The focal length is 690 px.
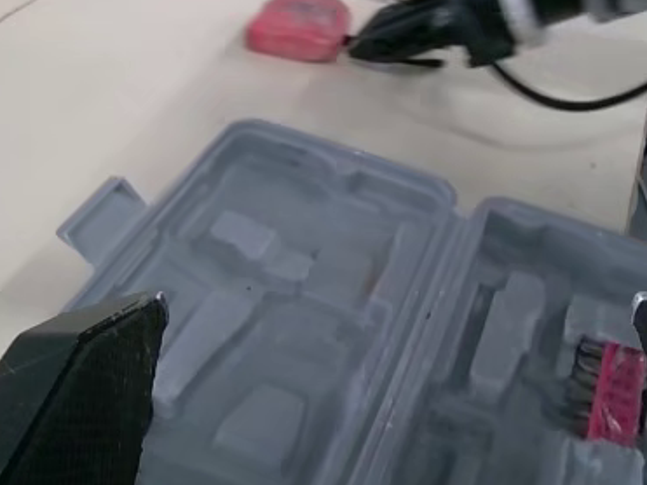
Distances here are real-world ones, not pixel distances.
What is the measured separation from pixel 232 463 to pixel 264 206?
0.131 meters

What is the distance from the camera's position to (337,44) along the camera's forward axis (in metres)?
0.419

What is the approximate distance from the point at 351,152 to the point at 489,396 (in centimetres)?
13.7

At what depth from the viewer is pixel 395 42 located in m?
0.405

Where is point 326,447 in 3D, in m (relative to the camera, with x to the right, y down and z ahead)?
(0.001, 0.071, 0.237)

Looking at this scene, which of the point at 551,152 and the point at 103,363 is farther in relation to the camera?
the point at 551,152

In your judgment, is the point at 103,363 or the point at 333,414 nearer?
the point at 103,363

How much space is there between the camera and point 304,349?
0.877 feet

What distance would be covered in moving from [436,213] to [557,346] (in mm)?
81

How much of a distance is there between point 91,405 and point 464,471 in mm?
189

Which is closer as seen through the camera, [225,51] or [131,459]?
[131,459]

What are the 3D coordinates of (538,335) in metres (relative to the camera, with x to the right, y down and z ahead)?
(0.087, 0.038, 0.277)

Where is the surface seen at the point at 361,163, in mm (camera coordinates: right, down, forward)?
(18, -39, 332)

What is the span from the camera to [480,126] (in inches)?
15.35

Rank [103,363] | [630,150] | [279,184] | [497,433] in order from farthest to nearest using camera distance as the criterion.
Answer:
[630,150] > [279,184] > [497,433] > [103,363]

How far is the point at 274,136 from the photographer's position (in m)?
0.340

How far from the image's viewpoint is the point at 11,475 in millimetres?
59

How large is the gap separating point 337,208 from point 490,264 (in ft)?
0.253

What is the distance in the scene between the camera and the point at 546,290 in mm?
296

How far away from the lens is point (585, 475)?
0.232 m

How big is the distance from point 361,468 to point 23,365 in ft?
0.560

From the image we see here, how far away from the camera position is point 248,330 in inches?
10.64

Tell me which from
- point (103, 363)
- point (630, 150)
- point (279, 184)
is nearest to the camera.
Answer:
point (103, 363)
